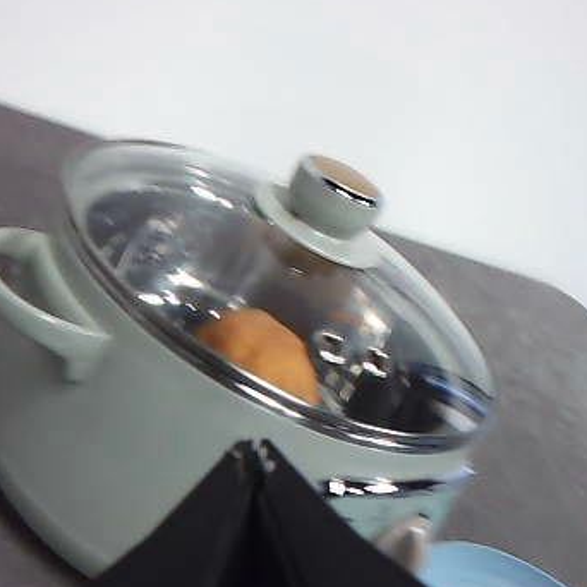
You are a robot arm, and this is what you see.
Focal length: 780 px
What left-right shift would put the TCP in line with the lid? Right 1.3 cm.
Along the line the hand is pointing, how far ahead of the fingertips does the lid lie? Approximately 26.5 cm.
